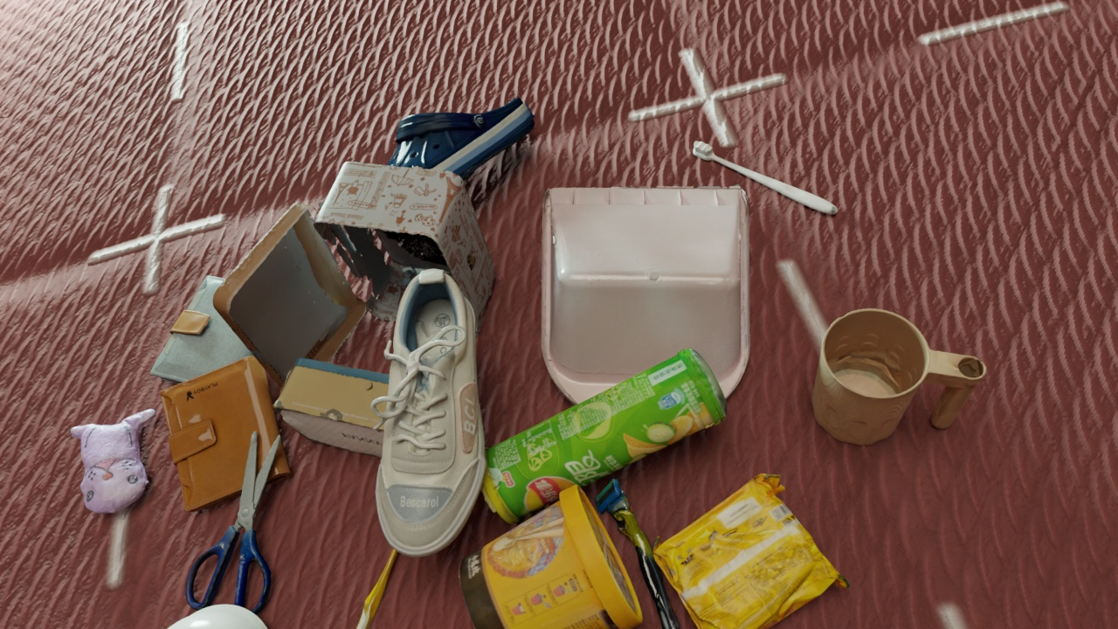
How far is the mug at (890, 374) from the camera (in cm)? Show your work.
Opposite edges: (815, 373), (986, 372)
Actual size across the view ≈ 14.7 cm
Size in the image = √((986 − 815)² + (373 − 372)²) = 171 px
Focal length ≈ 800 px
Depth = focal length × actual size ÷ size in the image = 800 × 14.7 ÷ 171 = 68.8 cm
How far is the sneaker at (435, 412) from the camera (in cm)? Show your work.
Opposite edges: (423, 269), (433, 554)
Actual size across the view ≈ 23.6 cm
Size in the image = √((433 − 423)² + (554 − 269)²) = 285 px
Depth = focal length × actual size ÷ size in the image = 800 × 23.6 ÷ 285 = 66.2 cm
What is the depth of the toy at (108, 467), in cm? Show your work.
Opposite edges: (112, 424), (112, 514)
Actual size across the view ≈ 9.0 cm
Size in the image = 514 − 424 = 90 px
Depth = focal length × actual size ÷ size in the image = 800 × 9.0 ÷ 90 = 80.0 cm
